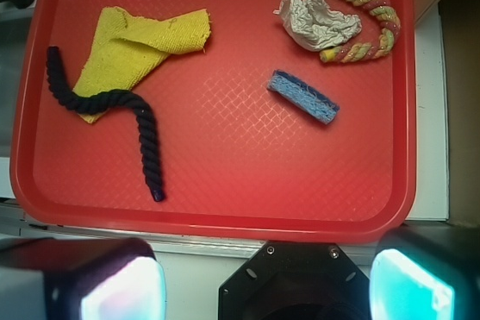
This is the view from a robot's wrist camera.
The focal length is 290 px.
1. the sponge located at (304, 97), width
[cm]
2.3 cm
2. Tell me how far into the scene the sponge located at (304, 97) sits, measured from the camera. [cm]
27.0 cm
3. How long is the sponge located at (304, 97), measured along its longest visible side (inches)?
2.8 in
